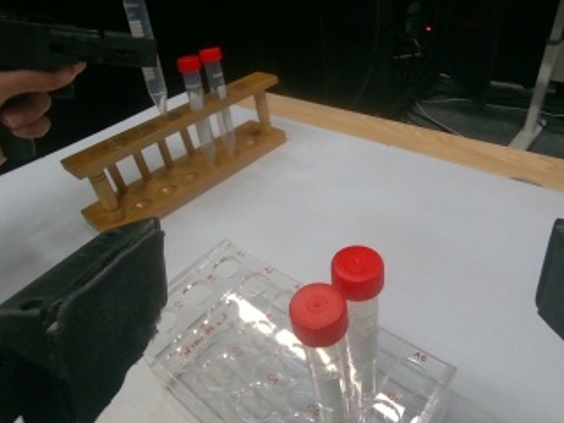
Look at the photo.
**To blur out the part of the wooden rack at (x=148, y=198) for privacy, which half of the image can stay sharp, right or left? Format: JSON**
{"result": "right"}

**Which side of the frame, right or left, holds the wooden rack at (x=148, y=198)? Format: JSON**
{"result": "left"}

